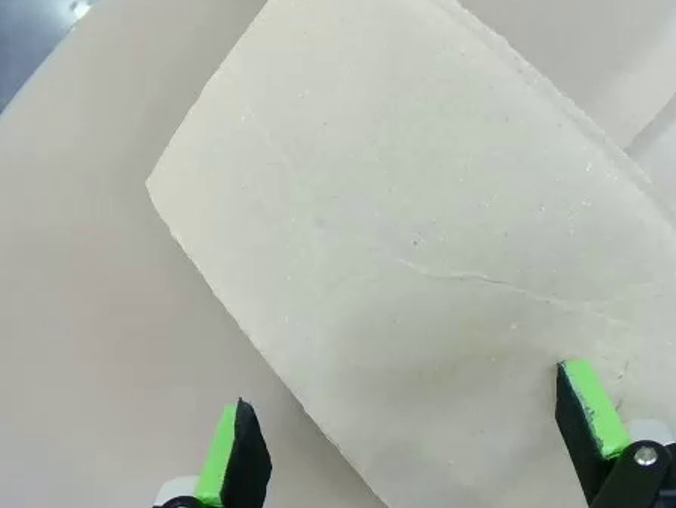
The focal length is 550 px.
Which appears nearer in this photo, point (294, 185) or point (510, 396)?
point (510, 396)

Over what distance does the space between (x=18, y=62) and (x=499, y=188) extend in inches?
72.95

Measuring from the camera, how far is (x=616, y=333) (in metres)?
0.134

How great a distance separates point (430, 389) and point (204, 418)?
16.0 cm

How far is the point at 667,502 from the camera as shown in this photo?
0.080 meters

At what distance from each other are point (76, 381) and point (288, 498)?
143mm

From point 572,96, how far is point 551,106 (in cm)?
11.2

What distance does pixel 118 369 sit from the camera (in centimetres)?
28.7

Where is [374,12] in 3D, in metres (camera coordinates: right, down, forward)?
(0.011, -0.074, 0.157)

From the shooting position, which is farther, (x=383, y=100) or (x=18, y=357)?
(x=18, y=357)

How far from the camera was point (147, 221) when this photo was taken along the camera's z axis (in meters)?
0.287

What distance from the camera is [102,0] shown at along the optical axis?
309 millimetres

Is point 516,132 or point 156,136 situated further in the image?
point 156,136

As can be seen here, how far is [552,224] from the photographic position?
139mm

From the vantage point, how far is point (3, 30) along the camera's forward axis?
155.5 centimetres

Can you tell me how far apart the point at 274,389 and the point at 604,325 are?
17.0 cm

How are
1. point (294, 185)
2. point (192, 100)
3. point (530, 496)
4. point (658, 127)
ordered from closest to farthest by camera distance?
point (530, 496), point (294, 185), point (658, 127), point (192, 100)

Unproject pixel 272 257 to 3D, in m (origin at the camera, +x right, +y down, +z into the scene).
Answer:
(-0.020, 0.001, 0.170)

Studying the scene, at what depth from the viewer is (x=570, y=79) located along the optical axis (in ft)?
0.765

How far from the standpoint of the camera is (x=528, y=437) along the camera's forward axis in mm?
138

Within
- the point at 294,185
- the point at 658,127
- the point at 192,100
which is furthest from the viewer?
the point at 192,100

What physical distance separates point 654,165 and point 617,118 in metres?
0.028

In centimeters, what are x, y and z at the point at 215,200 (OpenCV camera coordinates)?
(-4.1, -1.8, 17.8)
